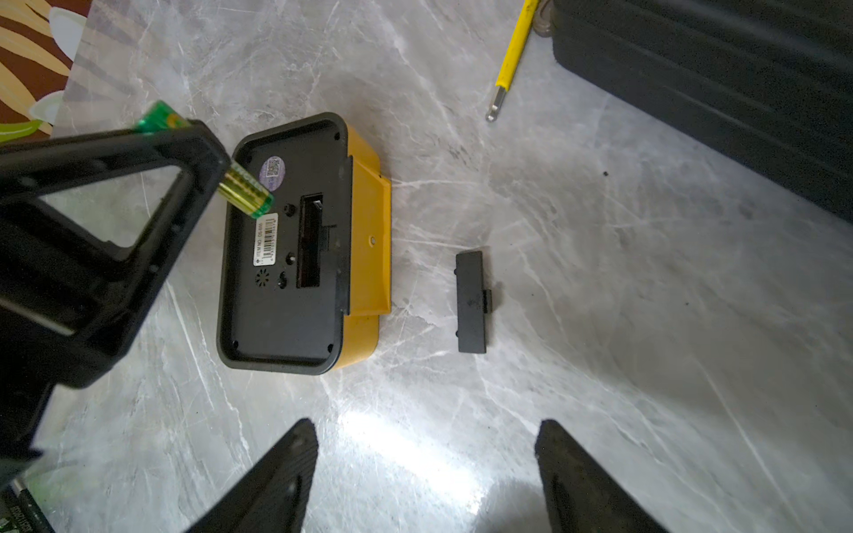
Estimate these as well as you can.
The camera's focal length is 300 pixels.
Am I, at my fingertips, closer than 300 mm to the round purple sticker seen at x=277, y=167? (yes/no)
Yes
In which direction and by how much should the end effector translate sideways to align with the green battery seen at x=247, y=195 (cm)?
7.6 cm to the left to line up with the green battery seen at x=247, y=195.
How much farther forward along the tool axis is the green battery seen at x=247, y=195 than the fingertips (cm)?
6.2 cm in the pointing direction.
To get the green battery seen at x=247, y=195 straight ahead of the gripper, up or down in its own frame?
In the gripper's own frame, pointing straight at the green battery seen at x=247, y=195 requires the gripper to move up.
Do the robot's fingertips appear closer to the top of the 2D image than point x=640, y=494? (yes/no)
Yes.
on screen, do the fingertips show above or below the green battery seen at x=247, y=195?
In the shot, the fingertips are below the green battery seen at x=247, y=195.
